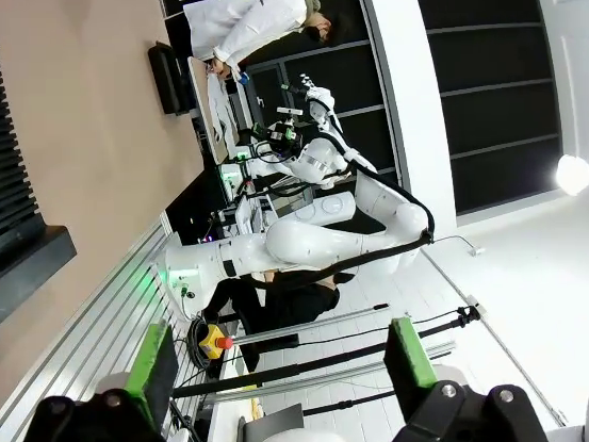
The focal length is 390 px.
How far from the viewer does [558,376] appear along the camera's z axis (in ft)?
8.198

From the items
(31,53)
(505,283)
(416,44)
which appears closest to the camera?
(31,53)

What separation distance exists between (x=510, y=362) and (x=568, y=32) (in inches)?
180.01

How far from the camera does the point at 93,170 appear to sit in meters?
0.462

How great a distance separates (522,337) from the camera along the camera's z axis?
3.064 meters

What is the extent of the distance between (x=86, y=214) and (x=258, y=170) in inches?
68.78

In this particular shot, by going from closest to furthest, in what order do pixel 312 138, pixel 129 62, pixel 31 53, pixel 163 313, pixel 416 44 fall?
pixel 31 53 < pixel 129 62 < pixel 163 313 < pixel 312 138 < pixel 416 44

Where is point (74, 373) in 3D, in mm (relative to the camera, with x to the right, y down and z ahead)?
(-348, 242, 508)

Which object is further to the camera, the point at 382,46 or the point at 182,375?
the point at 382,46

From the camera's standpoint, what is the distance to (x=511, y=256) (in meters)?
4.286

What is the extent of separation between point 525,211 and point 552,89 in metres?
1.979

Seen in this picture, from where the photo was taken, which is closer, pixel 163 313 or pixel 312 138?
pixel 163 313

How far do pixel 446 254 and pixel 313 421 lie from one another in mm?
2921

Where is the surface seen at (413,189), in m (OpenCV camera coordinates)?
(1.609, -0.430, 5.023)

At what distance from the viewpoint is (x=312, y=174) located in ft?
4.101

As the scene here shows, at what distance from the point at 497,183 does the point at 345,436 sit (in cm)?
441.3

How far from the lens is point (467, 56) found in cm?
467.2

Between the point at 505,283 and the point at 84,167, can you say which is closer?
the point at 84,167

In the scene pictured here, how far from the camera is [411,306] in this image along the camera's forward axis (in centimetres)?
403.0

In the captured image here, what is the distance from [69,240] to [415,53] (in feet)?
16.344

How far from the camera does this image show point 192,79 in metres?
1.787

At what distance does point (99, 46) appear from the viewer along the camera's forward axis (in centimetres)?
53.4

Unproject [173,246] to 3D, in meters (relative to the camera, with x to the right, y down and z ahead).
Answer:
(-0.334, 0.070, 1.024)
